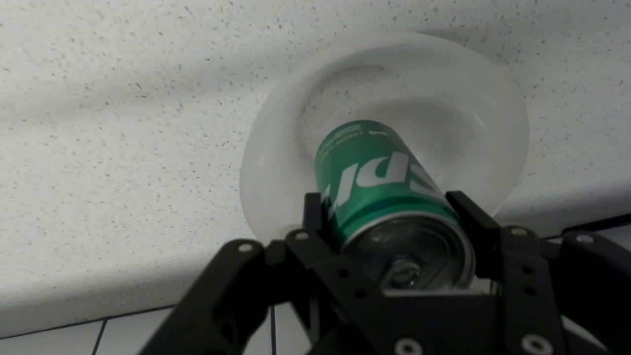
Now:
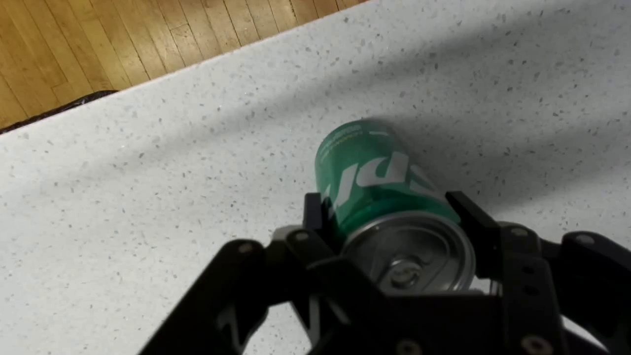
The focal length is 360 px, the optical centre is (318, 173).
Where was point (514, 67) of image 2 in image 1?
out of view
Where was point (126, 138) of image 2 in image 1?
out of view
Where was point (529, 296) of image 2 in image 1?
on the gripper
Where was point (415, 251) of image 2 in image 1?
moved
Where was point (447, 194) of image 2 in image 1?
on the gripper
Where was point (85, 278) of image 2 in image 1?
out of view
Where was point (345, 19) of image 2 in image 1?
out of view
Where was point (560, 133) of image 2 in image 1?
out of view
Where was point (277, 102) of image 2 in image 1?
out of view
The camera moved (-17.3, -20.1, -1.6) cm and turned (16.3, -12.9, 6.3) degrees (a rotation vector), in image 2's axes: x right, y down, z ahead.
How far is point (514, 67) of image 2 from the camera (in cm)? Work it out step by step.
Same point in image 1: out of view, so can't triangulate
Depth by eye ≈ 20.9 cm
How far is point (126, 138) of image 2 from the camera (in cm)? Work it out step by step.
Same point in image 1: out of view, so can't triangulate
Depth by eye ≈ 22.8 cm
